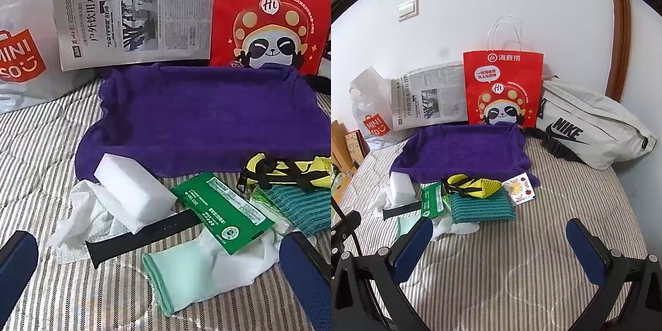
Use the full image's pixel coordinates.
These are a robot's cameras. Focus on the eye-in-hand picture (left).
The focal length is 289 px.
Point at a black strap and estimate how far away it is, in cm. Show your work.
Pixel: (141, 238)
Endpoints: (90, 256), (194, 212)
Apparent span = √((194 - 90)² + (256 - 212)²) = 113 px
Physical span ≈ 12.4 cm
Depth = focal length · physical span / apparent span = 289 · 12.4 / 113 = 31.7 cm
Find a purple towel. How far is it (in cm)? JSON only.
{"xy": [206, 120], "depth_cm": 43.8}
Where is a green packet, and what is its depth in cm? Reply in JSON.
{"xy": [223, 211], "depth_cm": 29.6}
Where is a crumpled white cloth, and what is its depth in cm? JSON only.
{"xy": [82, 224], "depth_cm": 29.7}
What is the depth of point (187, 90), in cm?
49.8
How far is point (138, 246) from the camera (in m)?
0.294
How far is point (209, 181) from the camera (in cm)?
34.7
